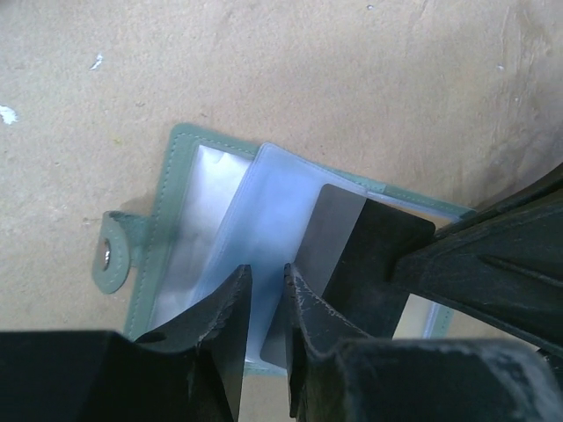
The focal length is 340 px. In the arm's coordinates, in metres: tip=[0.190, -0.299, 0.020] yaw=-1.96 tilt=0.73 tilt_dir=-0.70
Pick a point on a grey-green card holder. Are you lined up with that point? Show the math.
Grey-green card holder: at (180, 168)
Where the gripper would land if lowered straight down: (264, 268)
Error right in the image ≈ -0.034 m
Error up in the image ≈ 0.044 m
Image right, in the arm's axes = (cos(yaw), sin(yaw)) = (cos(-1.96), sin(-1.96)) = (-0.379, -0.925)
Image up, in the arm's axes = (-sin(yaw), cos(yaw)) = (0.925, -0.379)
Move = error right × image right + error up × image up = -0.034 × (-0.379, -0.925) + 0.044 × (0.925, -0.379) = (0.054, 0.015) m
Target = tip + move = (0.190, -0.299) + (0.054, 0.015) = (0.244, -0.284) m
Length of the move = √(0.054² + 0.015²) = 0.056 m
Lined up (within 0.02 m)? 0.056 ≥ 0.02, so no
